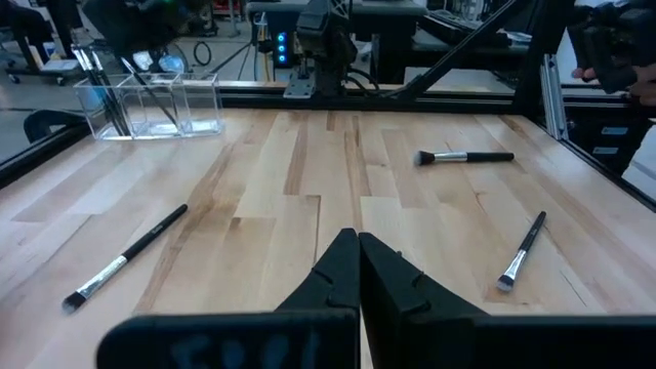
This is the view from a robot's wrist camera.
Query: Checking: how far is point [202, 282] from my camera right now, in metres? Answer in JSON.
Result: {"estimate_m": 0.263}
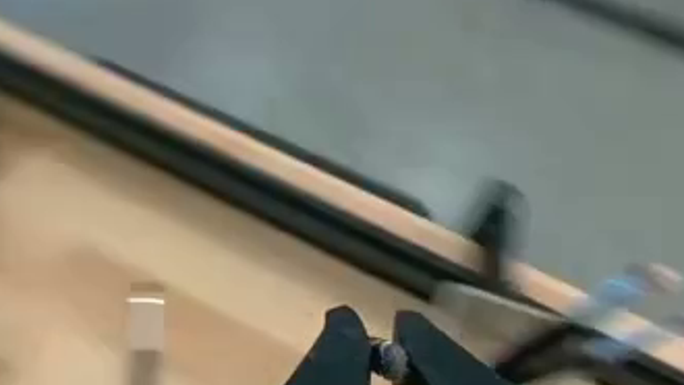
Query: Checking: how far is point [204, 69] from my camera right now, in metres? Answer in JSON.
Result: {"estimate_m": 1.379}
